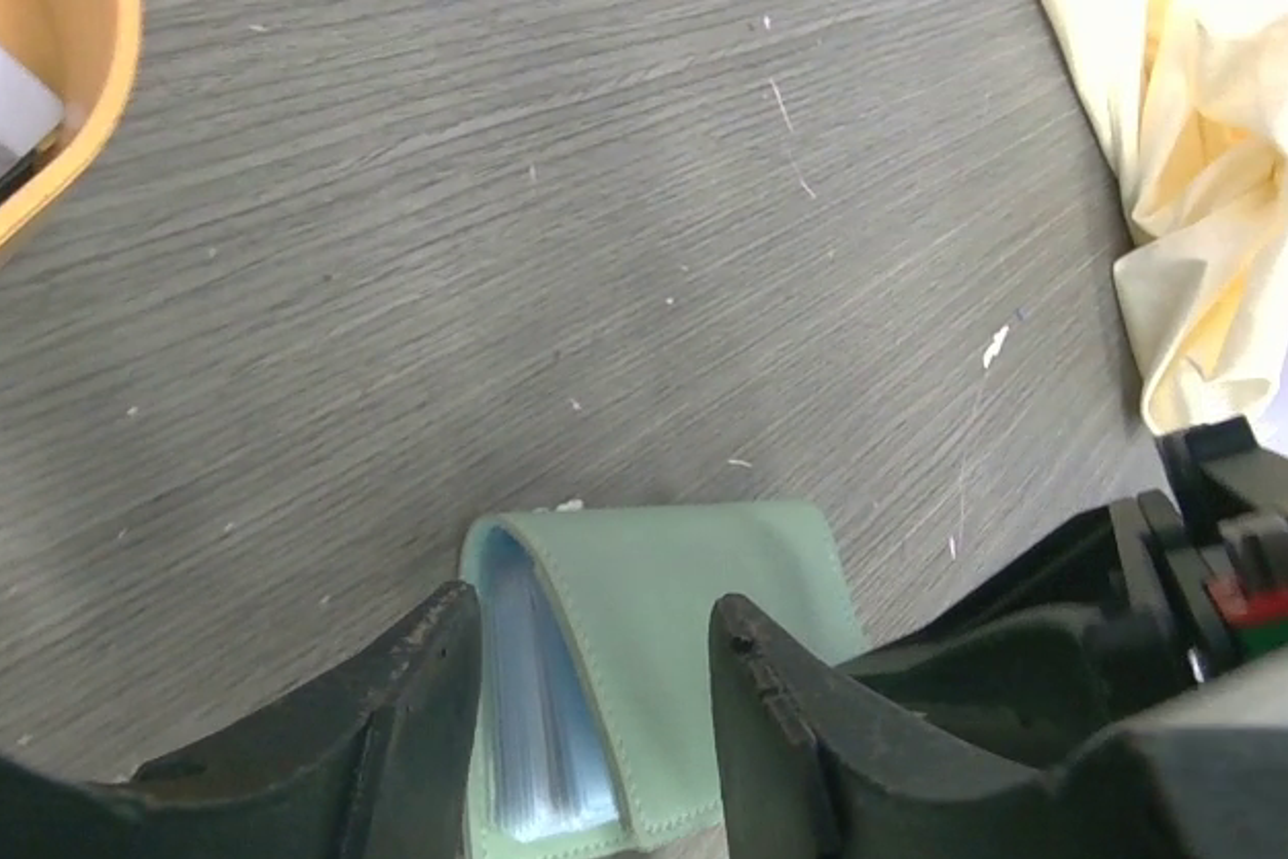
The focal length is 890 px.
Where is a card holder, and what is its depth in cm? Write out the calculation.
Location: (602, 584)
Endpoints: (654, 509), (669, 841)
Span in pixels = √((669 - 654)² + (841 - 509)²) = 332 px
True span ≈ 7.3 cm
Depth = focal length · true span / span in pixels = 890 · 7.3 / 332 = 19.6 cm
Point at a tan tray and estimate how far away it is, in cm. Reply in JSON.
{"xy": [77, 46], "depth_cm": 12.9}
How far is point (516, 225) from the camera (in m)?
0.206
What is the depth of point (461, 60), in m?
0.198
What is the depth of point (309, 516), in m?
0.172
